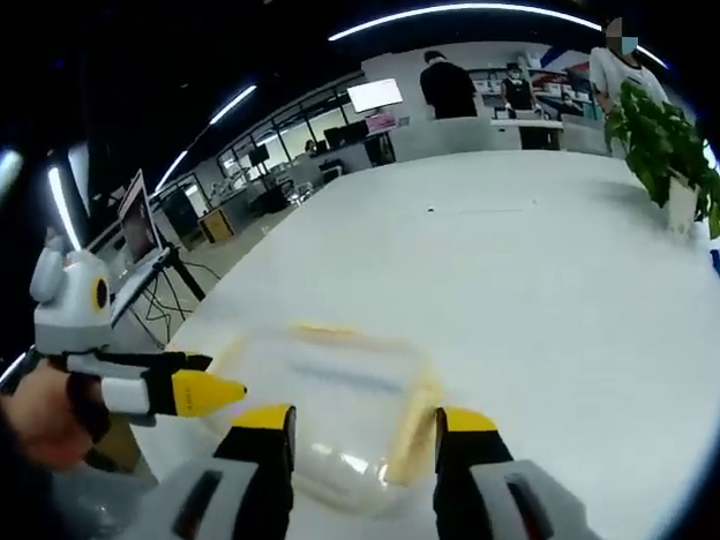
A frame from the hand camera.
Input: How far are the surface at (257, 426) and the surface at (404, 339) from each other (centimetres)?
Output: 17.9
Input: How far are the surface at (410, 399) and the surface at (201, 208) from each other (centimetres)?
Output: 680.8
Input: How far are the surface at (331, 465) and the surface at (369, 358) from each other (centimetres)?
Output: 11.0
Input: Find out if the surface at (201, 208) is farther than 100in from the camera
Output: Yes.
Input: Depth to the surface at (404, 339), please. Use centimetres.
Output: 23.0
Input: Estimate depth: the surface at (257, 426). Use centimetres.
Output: 7.3
